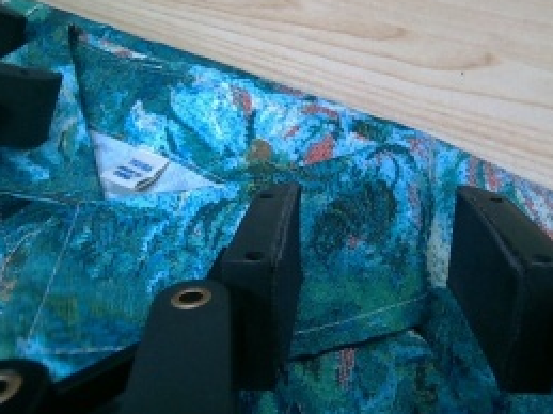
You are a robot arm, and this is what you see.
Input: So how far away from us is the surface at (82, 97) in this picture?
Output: 16.3cm
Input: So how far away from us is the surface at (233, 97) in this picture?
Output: 14.0cm
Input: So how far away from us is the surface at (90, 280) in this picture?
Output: 11.1cm
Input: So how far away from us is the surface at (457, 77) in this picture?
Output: 14.9cm
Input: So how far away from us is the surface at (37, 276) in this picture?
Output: 12.1cm
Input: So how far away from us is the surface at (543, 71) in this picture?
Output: 14.4cm
